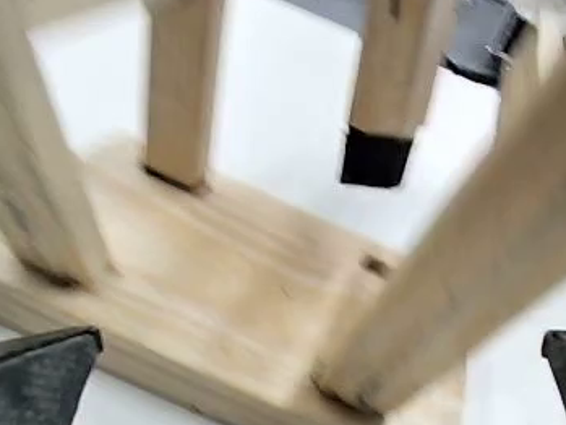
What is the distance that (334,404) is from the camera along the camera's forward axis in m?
0.186

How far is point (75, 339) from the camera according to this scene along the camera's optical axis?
8.8 centimetres

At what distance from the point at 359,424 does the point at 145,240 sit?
135 millimetres

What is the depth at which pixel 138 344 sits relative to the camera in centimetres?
19.3

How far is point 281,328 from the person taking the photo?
0.217 m

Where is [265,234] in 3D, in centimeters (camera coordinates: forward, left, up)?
(27.5, 1.0, -1.3)

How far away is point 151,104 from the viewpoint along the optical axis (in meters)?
0.265

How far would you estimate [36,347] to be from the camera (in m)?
0.078

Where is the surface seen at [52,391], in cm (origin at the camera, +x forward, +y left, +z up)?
(8.0, 3.9, -3.0)

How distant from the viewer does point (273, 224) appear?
283 mm

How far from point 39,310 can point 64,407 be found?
134 millimetres

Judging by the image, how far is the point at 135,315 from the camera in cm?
20.4

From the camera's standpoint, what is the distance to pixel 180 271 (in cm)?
23.4

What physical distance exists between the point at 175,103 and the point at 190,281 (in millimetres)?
91

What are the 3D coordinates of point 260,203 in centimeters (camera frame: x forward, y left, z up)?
(29.6, 1.3, 0.5)

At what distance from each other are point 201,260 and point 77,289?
0.195ft
